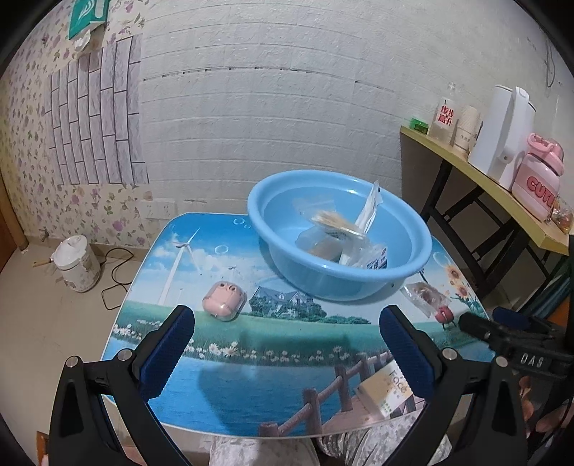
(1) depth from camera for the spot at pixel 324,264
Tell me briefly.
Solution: 7.5 inches or so.
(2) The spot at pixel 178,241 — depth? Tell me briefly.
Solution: Approximately 13.3 inches.
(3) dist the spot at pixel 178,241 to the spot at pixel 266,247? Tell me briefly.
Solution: Estimated: 5.9 inches.
